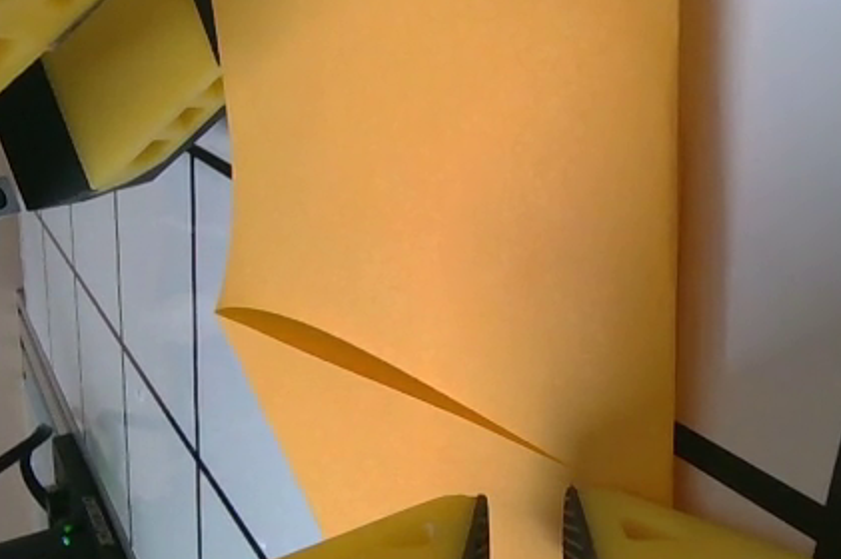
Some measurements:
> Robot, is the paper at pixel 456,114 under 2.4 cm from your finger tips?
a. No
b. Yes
a
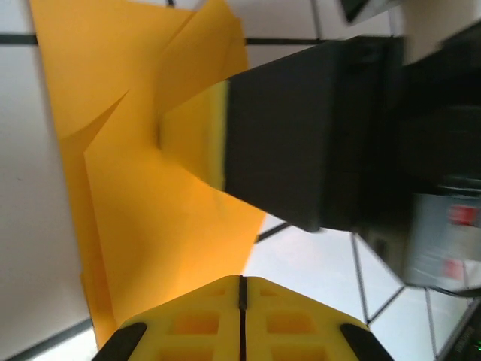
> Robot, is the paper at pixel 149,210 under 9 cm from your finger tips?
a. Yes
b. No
a
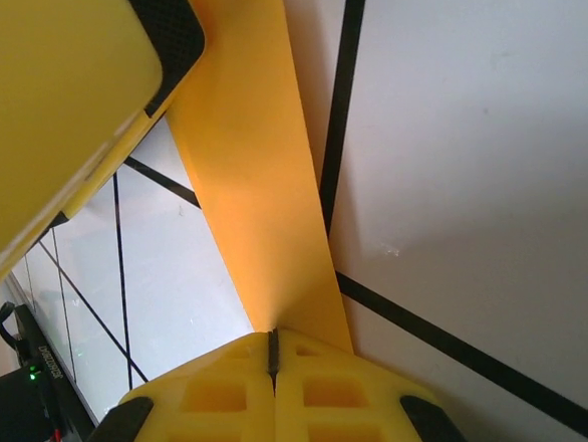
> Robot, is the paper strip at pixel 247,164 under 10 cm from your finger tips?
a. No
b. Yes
b
